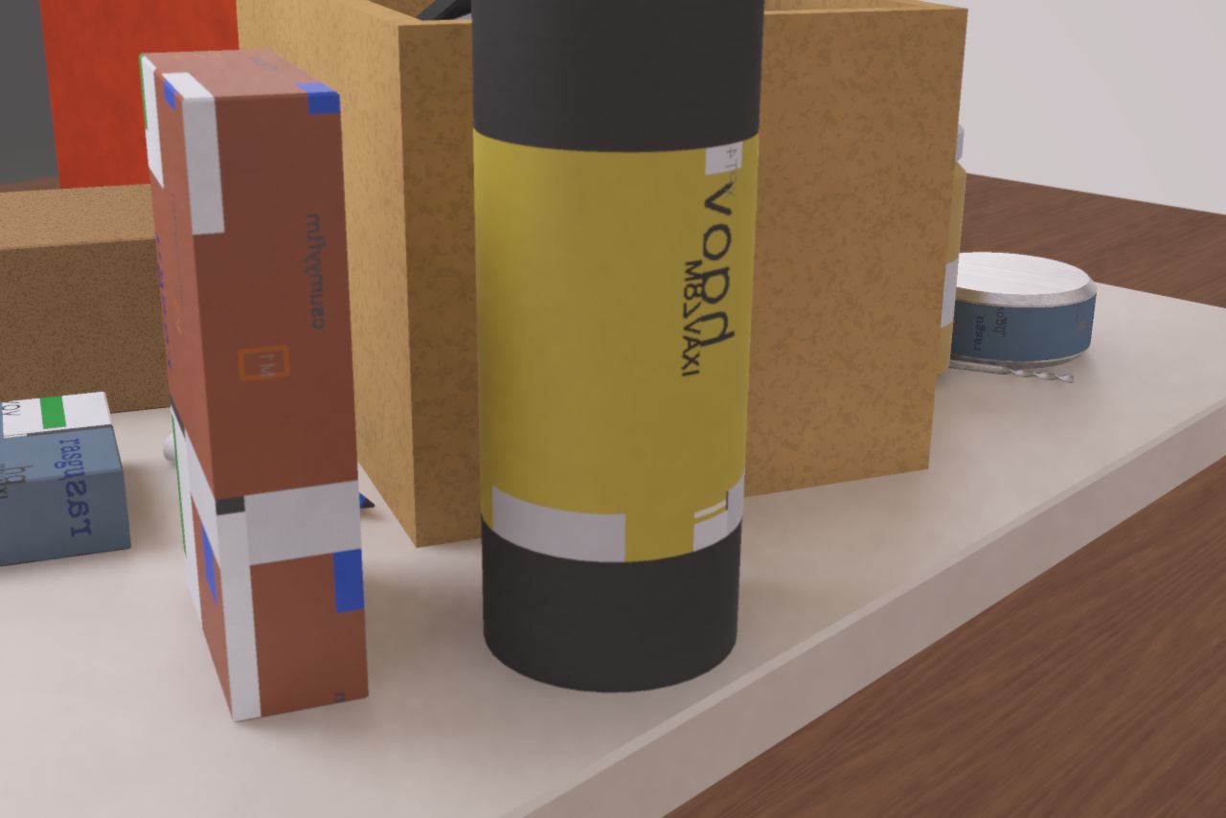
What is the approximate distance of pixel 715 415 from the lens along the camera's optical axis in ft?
1.352

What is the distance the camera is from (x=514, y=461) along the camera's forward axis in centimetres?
41.6

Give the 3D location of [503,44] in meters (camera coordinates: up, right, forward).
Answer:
(0.090, -0.027, 0.380)

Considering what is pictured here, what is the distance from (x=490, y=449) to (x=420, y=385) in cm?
8.0

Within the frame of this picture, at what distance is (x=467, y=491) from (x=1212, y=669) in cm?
192.6

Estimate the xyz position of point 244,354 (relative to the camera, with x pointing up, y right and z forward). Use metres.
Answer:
(0.013, -0.090, 0.379)

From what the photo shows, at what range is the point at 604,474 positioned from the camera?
0.405 meters

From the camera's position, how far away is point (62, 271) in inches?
23.93

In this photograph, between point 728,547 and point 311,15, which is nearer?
point 728,547

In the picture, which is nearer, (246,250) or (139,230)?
(246,250)

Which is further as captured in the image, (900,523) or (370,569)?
(900,523)

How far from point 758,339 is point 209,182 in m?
0.231

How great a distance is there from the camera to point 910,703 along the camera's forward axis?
2.087 meters

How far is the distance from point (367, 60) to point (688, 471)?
0.184m

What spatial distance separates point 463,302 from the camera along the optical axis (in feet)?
1.618

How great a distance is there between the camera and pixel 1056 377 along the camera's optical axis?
685 mm

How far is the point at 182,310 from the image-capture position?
1.330ft
